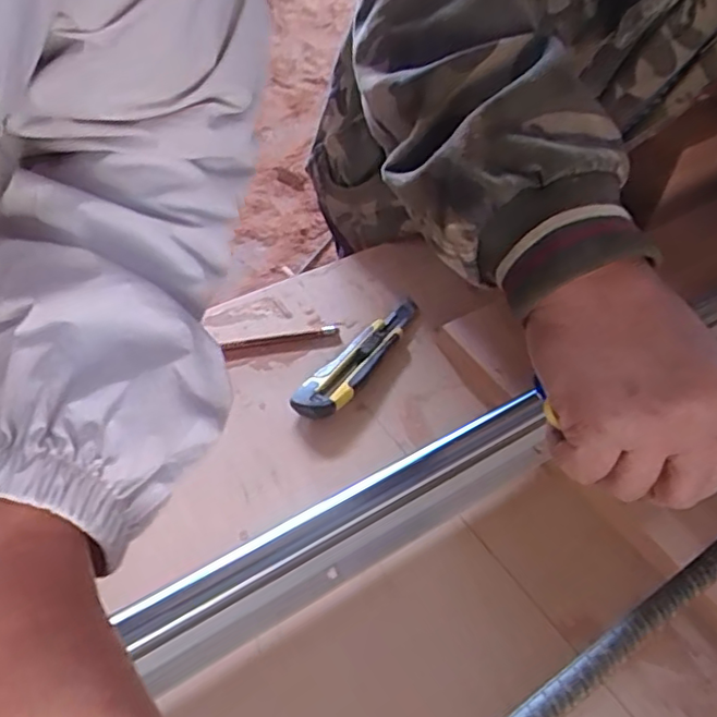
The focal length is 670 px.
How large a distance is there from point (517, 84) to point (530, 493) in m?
0.327

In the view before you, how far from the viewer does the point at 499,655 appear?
462mm

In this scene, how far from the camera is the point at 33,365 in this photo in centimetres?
24.0

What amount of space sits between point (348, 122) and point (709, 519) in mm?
491

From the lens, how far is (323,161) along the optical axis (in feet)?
2.365

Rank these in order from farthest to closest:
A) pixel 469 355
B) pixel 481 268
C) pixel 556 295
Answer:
pixel 469 355 > pixel 481 268 > pixel 556 295

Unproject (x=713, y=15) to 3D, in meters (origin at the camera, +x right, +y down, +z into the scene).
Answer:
(0.264, -0.255, 0.501)

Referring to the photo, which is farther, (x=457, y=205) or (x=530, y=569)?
(x=530, y=569)

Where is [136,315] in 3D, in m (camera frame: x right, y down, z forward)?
(-0.085, -0.017, 0.259)

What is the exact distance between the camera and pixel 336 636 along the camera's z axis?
462 mm

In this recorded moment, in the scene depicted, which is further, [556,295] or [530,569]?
[530,569]

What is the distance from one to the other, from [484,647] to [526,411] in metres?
0.167

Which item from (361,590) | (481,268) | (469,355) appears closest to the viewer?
(481,268)

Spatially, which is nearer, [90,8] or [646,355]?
[90,8]

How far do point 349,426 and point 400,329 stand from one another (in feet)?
0.367

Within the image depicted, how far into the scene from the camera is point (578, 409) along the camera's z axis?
1.033ft

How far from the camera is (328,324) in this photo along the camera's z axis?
2.100 feet

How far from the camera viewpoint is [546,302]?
1.082ft

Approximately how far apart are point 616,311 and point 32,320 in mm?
250

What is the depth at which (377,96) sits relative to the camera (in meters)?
0.405

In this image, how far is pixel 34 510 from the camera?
0.216 metres

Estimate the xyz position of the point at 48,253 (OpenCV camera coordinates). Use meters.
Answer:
(-0.121, -0.041, 0.264)

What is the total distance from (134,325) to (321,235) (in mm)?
1503
